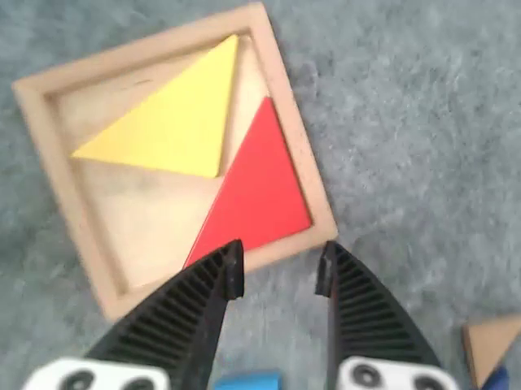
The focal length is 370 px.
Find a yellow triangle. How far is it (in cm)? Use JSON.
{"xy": [166, 118], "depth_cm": 17.8}
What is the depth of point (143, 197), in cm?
18.6
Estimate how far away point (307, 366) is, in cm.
19.9
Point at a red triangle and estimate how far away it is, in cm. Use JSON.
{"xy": [256, 191], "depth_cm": 18.7}
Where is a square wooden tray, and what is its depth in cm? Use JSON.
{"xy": [289, 89], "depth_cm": 18.6}
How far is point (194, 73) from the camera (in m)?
0.181
